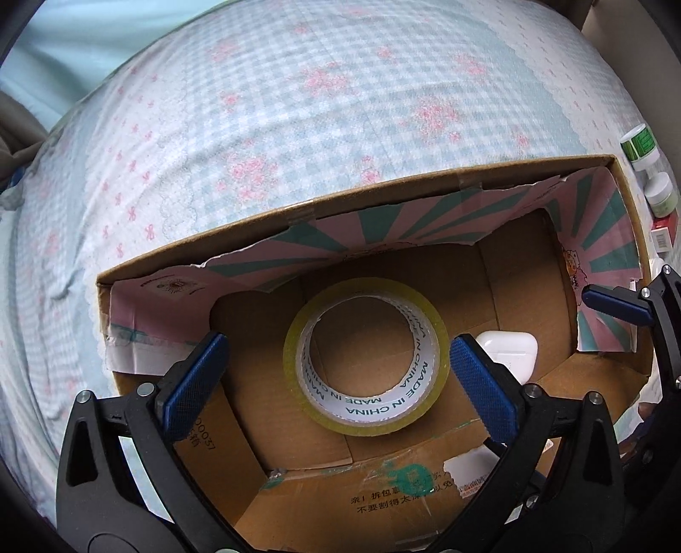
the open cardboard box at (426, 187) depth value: 0.09 m
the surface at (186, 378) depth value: 0.07 m
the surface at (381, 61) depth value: 0.20 m
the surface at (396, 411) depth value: 0.13 m
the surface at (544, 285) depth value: 0.17 m
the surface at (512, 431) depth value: 0.05 m
